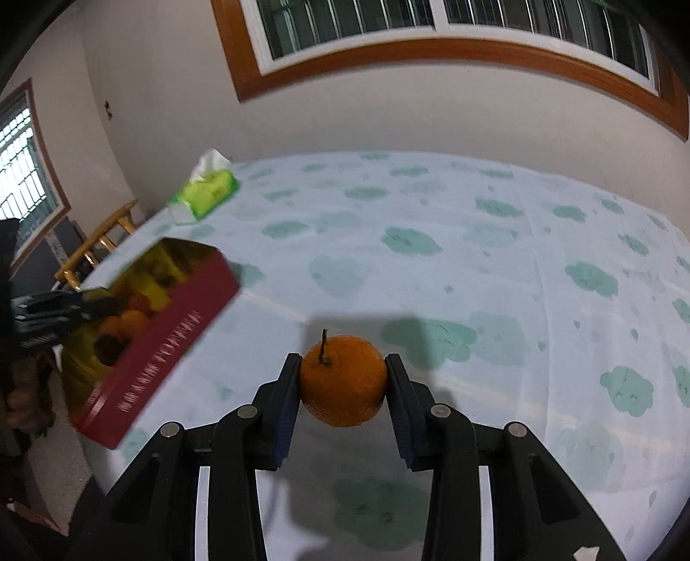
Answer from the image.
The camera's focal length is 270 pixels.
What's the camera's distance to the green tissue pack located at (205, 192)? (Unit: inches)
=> Somewhere near 17.2 inches.
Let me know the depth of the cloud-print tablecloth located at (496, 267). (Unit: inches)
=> The depth is 8.5 inches.
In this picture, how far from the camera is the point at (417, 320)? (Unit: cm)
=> Estimated at 19.6 centimeters.
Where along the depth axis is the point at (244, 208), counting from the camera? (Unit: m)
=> 0.423 meters.
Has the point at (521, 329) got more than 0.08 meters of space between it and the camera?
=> yes
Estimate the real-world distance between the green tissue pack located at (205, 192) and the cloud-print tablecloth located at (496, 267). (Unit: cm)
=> It comes to 49.6 centimeters.
